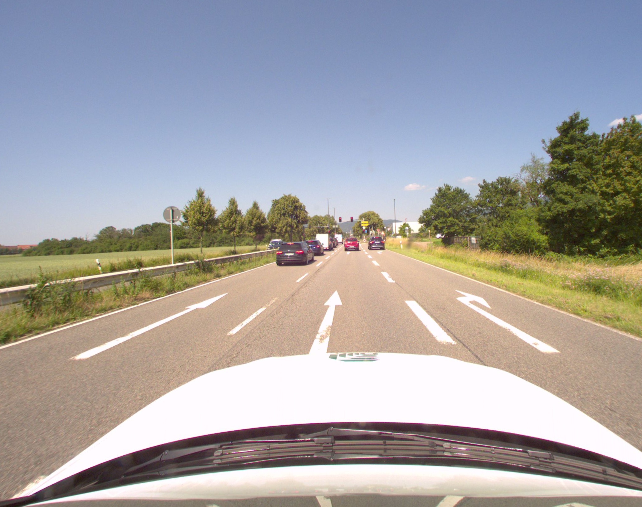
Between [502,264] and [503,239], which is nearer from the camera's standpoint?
[502,264]

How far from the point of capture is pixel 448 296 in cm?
749

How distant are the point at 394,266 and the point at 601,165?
17116mm

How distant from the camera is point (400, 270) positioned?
13.7 m

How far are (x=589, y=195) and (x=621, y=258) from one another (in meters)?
5.62

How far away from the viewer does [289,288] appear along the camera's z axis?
9646mm

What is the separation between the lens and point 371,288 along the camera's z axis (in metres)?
9.15

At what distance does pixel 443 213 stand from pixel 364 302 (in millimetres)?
38452

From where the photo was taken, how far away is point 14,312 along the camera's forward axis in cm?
599

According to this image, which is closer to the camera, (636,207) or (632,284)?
(632,284)

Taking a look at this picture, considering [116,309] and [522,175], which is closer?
[116,309]

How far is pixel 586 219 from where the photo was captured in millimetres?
19219

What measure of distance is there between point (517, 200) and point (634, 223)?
21.9m

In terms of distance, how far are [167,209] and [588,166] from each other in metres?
26.4

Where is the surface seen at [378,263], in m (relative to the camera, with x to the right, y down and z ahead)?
(3.40, 0.59, 17.40)

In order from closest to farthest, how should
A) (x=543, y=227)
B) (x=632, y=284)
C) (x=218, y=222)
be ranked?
(x=632, y=284), (x=543, y=227), (x=218, y=222)

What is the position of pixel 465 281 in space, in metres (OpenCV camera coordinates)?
(4.88, 0.92, 9.80)

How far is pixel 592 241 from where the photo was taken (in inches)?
787

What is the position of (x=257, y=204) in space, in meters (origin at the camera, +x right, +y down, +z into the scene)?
(-13.88, -10.83, 68.66)

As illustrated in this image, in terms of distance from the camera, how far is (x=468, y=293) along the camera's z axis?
7.75 metres

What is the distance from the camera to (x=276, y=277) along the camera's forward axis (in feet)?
41.5

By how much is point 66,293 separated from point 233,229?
5009 cm

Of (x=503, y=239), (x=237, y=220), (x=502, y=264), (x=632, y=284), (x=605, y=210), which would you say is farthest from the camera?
(x=237, y=220)
